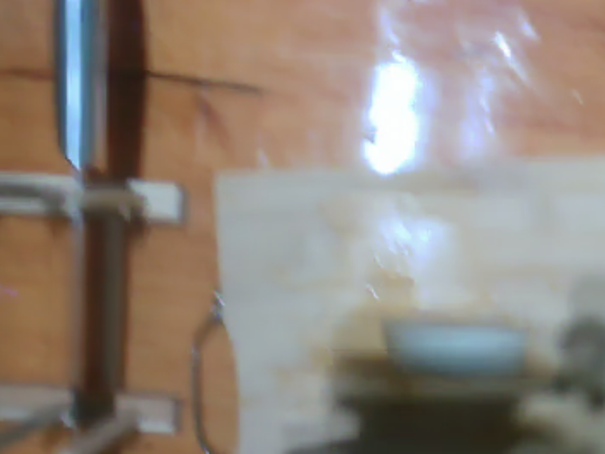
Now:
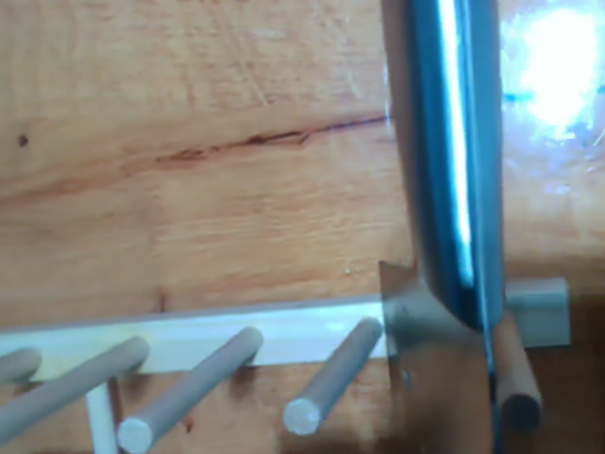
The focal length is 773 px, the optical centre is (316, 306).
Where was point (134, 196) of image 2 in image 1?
out of view
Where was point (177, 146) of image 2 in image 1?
out of view
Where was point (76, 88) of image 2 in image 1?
out of view
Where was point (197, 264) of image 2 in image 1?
out of view
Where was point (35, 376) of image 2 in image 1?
out of view
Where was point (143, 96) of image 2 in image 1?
out of view
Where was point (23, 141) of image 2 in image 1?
out of view
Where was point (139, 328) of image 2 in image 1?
out of view
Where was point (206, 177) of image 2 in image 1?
out of view
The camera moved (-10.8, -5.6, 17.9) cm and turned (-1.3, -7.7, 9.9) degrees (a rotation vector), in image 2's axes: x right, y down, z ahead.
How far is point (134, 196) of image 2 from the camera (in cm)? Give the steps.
Same point in image 1: out of view, so can't triangulate
Depth ≈ 28.8 cm
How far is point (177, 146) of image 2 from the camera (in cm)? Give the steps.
Same point in image 1: out of view, so can't triangulate
Depth ≈ 28.2 cm
